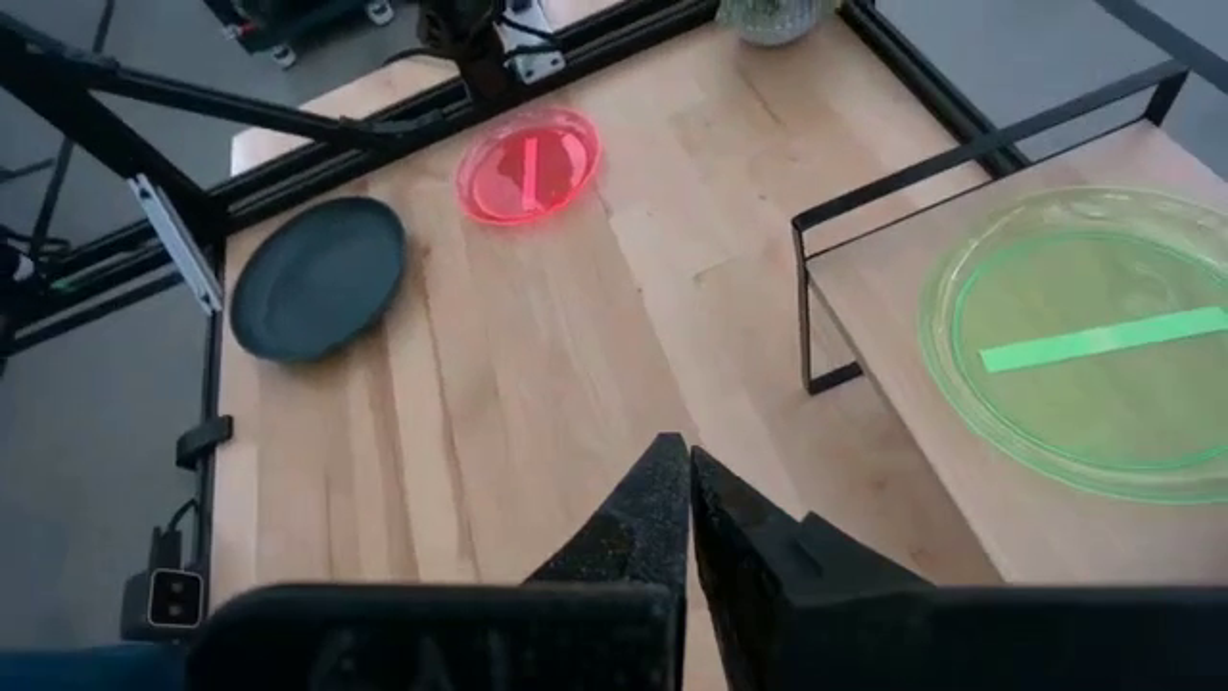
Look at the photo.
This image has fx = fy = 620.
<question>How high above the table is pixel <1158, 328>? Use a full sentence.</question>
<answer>Pixel <1158, 328> is 14.8 cm above the table.</answer>
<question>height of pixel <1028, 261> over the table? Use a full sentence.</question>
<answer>Relative to the table, the height of pixel <1028, 261> is 14.7 cm.</answer>
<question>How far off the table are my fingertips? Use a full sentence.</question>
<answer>The fingertips are 33.1 cm off the table.</answer>
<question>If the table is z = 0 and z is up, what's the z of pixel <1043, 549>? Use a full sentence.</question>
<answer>Measured up from the table, pixel <1043, 549> is at 14.7 cm.</answer>
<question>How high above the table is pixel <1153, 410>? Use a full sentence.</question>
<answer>Relative to the table, the height of pixel <1153, 410> is 14.9 cm.</answer>
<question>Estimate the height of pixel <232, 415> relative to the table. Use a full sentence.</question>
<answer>Pixel <232, 415> is 0.0 cm above the table.</answer>
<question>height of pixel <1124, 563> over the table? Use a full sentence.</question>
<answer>Relative to the table, the height of pixel <1124, 563> is 14.9 cm.</answer>
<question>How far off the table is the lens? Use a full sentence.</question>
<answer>The camera is 43.6 cm above the table.</answer>
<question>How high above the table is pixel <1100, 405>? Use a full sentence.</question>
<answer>Pixel <1100, 405> is 14.9 cm above the table.</answer>
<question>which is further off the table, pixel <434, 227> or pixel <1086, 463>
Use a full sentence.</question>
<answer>Of pixel <434, 227> and pixel <1086, 463>, pixel <1086, 463> is higher.</answer>
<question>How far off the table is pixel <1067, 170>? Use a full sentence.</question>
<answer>Pixel <1067, 170> is 14.6 cm above the table.</answer>
